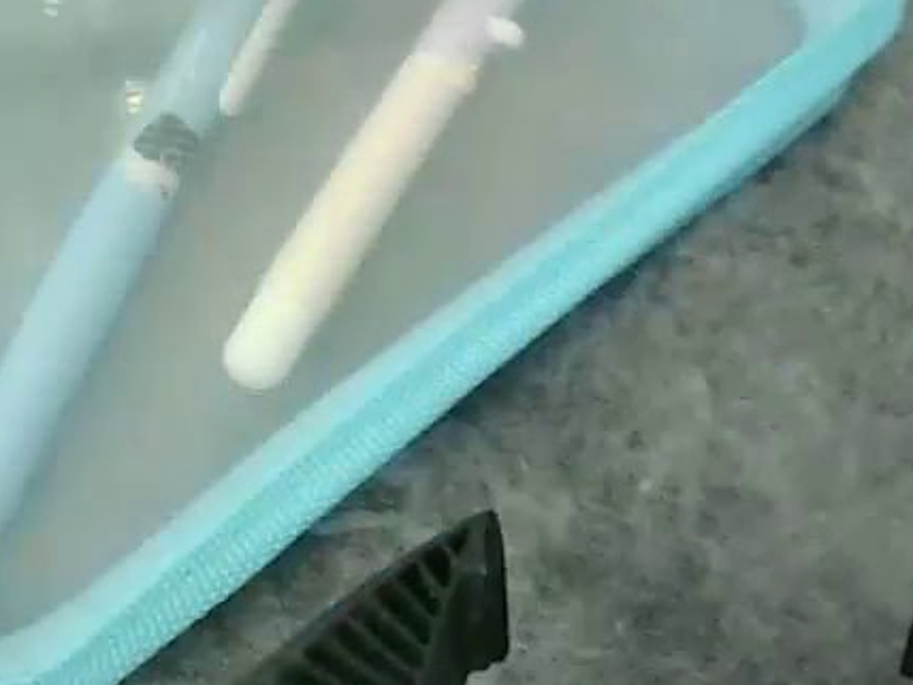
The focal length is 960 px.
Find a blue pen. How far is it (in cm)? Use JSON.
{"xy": [3, 444], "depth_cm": 15.9}
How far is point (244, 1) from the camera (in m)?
0.178
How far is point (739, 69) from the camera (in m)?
0.194
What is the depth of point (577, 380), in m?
0.178
